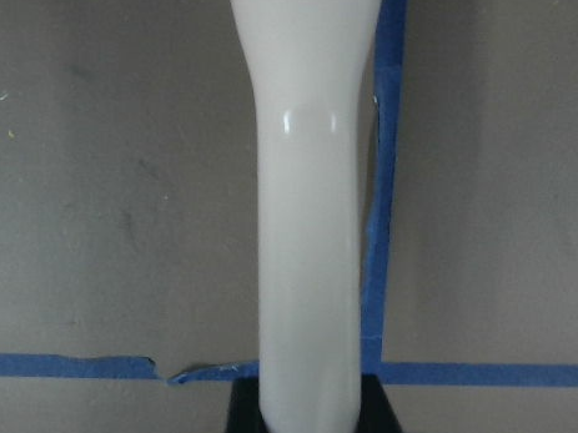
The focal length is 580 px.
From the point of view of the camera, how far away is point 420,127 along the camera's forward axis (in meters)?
0.206

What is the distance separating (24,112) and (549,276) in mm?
202

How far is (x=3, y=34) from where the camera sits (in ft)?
0.631

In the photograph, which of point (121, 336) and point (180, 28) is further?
point (121, 336)

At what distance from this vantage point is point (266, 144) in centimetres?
12.9

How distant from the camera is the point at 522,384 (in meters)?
0.235

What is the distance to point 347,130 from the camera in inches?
5.07

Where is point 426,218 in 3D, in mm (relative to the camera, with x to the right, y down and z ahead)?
(50, 1, 215)

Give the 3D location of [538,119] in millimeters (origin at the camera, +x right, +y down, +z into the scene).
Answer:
(88, -34, 207)

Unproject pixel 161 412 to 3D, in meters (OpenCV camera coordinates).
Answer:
(-0.051, 0.079, 0.232)

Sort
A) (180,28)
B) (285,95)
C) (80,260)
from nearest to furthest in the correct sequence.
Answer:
1. (285,95)
2. (180,28)
3. (80,260)

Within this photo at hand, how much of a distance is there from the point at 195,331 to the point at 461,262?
10.4cm

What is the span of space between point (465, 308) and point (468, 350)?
18 millimetres

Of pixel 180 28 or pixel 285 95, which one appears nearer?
pixel 285 95

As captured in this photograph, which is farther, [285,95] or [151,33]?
[151,33]

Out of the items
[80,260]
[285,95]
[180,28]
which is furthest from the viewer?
[80,260]

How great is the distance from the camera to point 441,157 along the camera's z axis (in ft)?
0.687

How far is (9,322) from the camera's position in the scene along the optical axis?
220 millimetres

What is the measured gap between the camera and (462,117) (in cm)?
20.6

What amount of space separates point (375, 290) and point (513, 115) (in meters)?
0.080

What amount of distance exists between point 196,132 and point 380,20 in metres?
0.074

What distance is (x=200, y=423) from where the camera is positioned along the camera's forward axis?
0.768ft

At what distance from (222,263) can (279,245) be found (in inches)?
3.64
